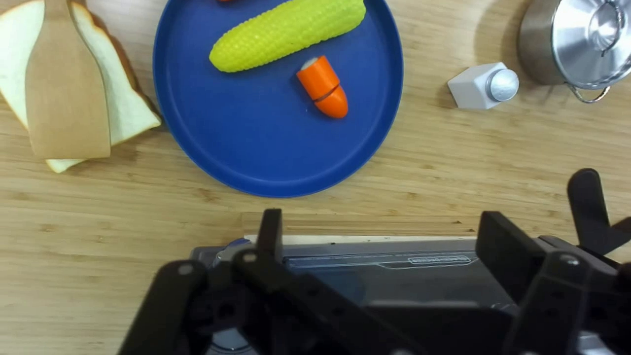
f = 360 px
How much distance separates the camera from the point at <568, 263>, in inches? 4.5 in
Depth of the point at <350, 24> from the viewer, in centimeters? 33.9 cm
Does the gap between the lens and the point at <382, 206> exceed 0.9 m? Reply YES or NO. NO
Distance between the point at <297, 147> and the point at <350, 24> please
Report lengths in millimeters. 131 mm
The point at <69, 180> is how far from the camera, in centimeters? 35.4 cm
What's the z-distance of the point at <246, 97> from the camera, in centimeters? 36.5 cm
